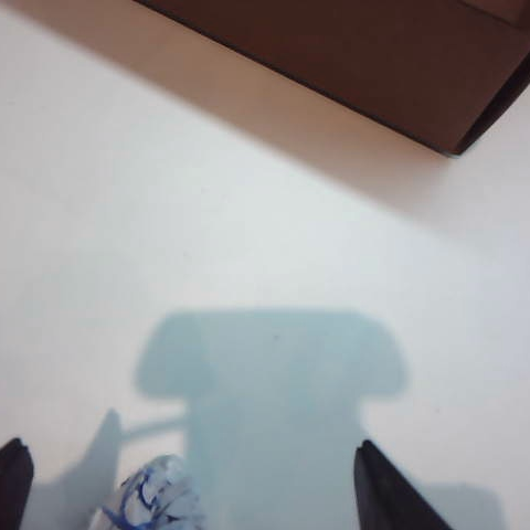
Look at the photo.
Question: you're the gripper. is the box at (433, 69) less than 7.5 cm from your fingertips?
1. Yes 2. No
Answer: 2

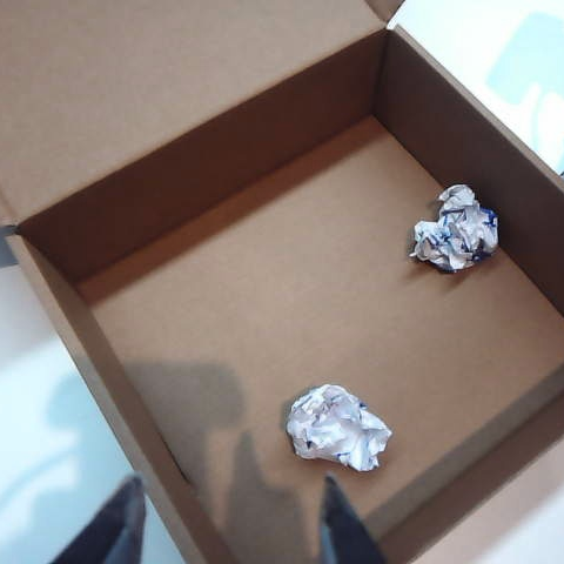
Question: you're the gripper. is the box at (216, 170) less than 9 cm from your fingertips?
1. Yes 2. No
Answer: 2

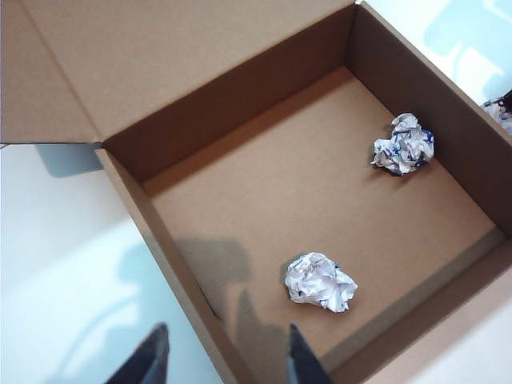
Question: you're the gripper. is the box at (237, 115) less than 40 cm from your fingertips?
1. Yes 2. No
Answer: 1

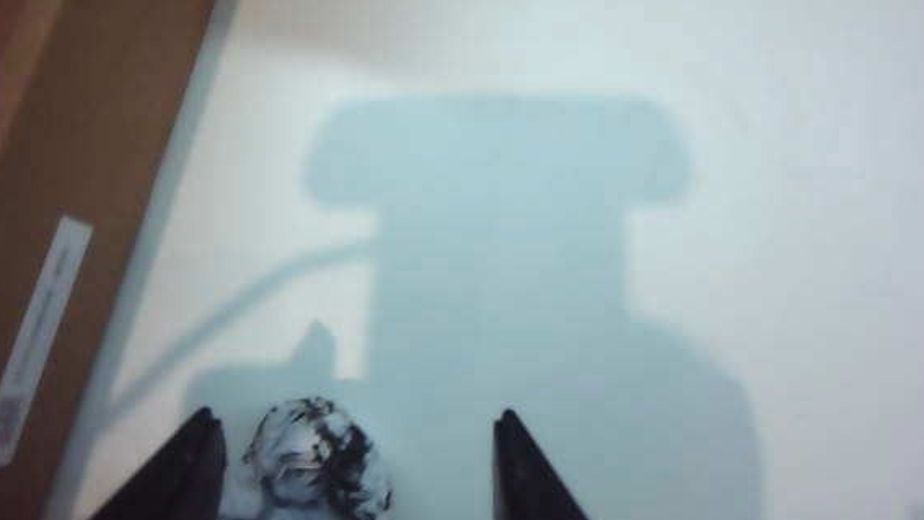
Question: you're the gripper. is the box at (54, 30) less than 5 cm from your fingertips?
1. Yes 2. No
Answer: 2

